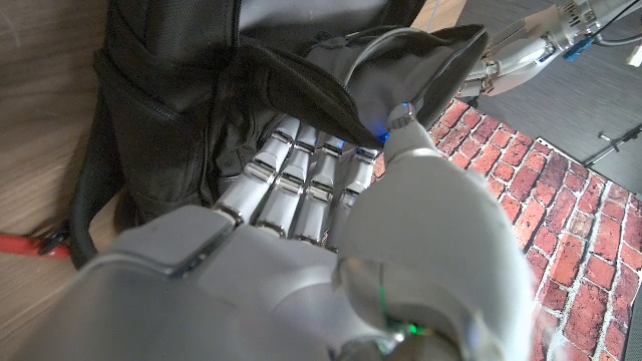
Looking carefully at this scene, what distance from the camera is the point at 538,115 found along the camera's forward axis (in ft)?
5.414

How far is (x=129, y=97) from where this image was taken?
149mm

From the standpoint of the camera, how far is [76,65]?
0.599ft

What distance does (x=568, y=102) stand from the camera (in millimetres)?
1512

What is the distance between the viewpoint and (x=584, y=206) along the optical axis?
0.778m

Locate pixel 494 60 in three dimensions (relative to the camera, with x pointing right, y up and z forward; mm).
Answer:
(247, 173, 326)

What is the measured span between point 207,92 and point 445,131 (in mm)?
1003

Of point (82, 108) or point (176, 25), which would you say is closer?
point (176, 25)

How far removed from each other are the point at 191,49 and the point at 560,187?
1.159 metres

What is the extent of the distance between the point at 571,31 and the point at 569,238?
0.716 metres

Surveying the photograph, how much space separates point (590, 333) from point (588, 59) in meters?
1.606

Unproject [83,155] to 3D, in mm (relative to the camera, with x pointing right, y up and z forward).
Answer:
(-242, 30, 223)

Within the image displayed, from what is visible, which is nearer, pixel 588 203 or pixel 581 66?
pixel 588 203

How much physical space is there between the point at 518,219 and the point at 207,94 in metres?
0.945

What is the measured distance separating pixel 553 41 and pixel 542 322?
0.657 metres

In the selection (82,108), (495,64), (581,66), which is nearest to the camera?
(82,108)

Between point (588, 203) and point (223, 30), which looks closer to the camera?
point (223, 30)

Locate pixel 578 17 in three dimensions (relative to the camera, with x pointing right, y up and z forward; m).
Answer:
(0.325, 0.203, 0.287)

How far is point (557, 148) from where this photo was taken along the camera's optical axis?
1674 millimetres

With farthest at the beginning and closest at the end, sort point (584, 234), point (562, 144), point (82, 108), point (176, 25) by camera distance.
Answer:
point (562, 144)
point (584, 234)
point (82, 108)
point (176, 25)

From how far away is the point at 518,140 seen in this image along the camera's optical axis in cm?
92.1

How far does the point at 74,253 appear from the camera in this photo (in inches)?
9.34

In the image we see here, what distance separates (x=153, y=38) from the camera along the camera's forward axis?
13.5cm
